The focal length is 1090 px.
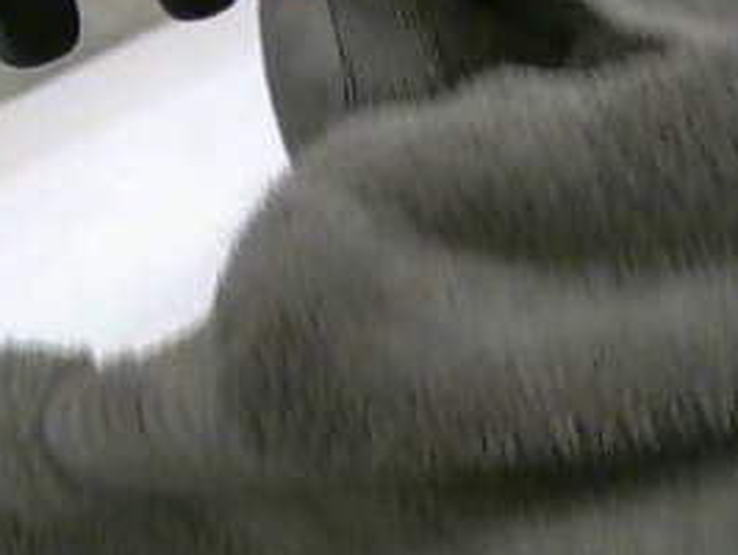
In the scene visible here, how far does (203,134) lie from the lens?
54.3 centimetres

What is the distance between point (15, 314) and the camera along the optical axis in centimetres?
42.3

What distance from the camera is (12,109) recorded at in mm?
662

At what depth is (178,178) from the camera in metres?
0.501

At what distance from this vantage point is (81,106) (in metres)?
0.632

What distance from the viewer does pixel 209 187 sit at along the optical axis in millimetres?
486

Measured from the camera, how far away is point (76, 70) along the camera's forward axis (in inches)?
27.57

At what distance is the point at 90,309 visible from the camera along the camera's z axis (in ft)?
1.353

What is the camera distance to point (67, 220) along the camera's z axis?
490 mm
